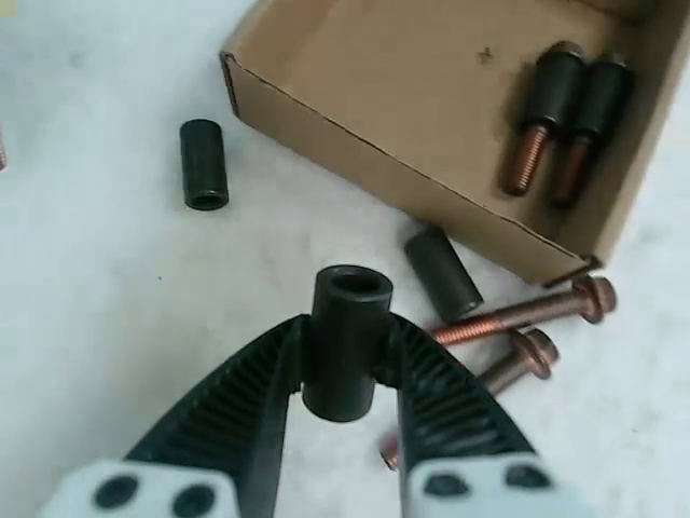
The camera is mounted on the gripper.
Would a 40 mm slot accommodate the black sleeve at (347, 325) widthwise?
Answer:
yep
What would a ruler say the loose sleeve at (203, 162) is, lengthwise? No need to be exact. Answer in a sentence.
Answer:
The span of the loose sleeve at (203, 162) along its longest direction is 40 mm.
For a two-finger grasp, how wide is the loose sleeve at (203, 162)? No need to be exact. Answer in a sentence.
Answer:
The width of the loose sleeve at (203, 162) is 17 mm.
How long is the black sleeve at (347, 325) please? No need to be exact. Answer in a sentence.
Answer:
The true length of the black sleeve at (347, 325), not its pixel size, is 40 mm.
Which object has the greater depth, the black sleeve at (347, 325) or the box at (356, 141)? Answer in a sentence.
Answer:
In terms of distance to the camera, between the black sleeve at (347, 325) and the box at (356, 141) the larger belongs to the box.
